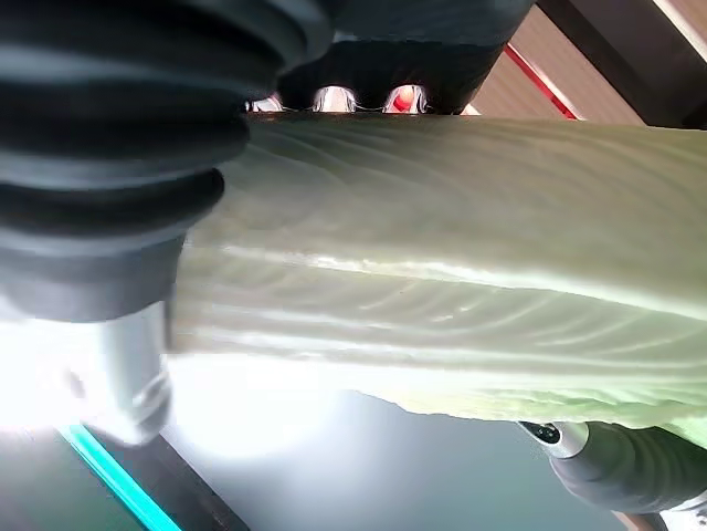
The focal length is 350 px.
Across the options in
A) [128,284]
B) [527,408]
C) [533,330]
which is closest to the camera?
[128,284]

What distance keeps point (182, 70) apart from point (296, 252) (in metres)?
0.036

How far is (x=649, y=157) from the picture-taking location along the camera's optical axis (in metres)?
0.075

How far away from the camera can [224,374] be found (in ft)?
0.304

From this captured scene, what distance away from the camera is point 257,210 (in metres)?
0.076

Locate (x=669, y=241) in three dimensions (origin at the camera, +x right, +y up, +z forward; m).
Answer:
(0.069, 0.008, 0.072)

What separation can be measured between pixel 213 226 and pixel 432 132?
5.4 centimetres

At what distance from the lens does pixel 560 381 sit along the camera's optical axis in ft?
0.303

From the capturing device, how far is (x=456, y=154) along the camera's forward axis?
0.078 metres

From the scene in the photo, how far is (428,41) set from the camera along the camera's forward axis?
0.074 metres

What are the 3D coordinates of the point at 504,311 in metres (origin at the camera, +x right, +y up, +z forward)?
(0.039, -0.007, 0.080)

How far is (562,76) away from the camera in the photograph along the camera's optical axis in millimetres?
374

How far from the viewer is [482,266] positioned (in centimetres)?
7.1

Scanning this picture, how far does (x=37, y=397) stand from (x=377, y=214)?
85 millimetres

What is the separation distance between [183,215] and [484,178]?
6.1cm

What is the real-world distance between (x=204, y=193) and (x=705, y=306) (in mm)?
104

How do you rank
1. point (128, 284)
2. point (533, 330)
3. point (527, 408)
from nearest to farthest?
point (128, 284) → point (533, 330) → point (527, 408)

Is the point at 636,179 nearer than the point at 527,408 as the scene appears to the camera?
Yes

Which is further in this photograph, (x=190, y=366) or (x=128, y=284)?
(x=190, y=366)

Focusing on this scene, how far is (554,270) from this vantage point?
7.1cm

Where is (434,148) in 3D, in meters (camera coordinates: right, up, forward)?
(0.022, 0.030, 0.079)
